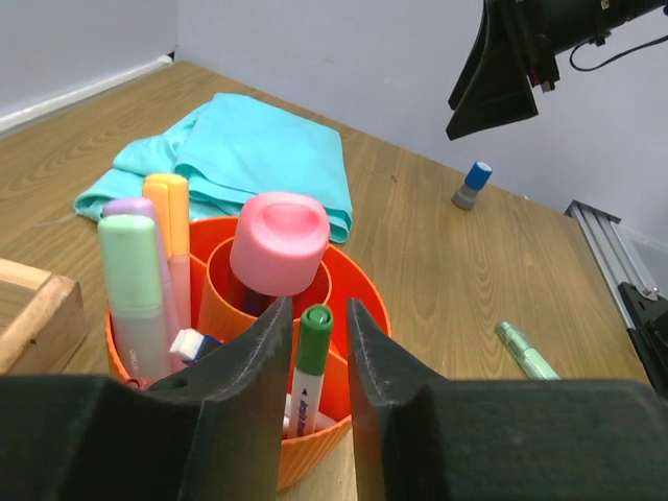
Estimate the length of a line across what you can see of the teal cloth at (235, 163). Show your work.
Real span ≈ 25.4 cm
Endpoints: (119, 153), (345, 173)
Span in the image = √((345 - 119)² + (173 - 153)²) = 227 px
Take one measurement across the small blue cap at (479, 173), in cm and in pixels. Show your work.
Real span ≈ 3.7 cm
Endpoints: (471, 188), (485, 164)
Span in the image = √((485 - 471)² + (188 - 164)²) = 28 px
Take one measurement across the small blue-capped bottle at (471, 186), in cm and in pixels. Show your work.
Real span ≈ 6.7 cm
Endpoints: (460, 207), (484, 163)
Span in the image = √((484 - 460)² + (207 - 163)²) = 50 px
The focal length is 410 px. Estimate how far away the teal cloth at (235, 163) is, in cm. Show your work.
Depth = focal length · real span / span in the image = 410 · 25.4 / 227 = 45.9 cm
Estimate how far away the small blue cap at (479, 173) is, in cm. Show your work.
Depth = focal length · real span / span in the image = 410 · 3.7 / 28 = 54.2 cm
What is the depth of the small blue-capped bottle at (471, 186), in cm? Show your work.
Depth = focal length · real span / span in the image = 410 · 6.7 / 50 = 54.9 cm
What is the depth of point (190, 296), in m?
0.23
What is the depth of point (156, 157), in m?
0.40
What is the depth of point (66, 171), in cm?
38.7
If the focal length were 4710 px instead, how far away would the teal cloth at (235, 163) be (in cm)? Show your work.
Depth = focal length · real span / span in the image = 4710 · 25.4 / 227 = 527.0 cm
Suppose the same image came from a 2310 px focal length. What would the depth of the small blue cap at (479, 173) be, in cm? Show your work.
Depth = focal length · real span / span in the image = 2310 · 3.7 / 28 = 305.2 cm
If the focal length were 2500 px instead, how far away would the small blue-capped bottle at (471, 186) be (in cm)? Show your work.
Depth = focal length · real span / span in the image = 2500 · 6.7 / 50 = 335.0 cm
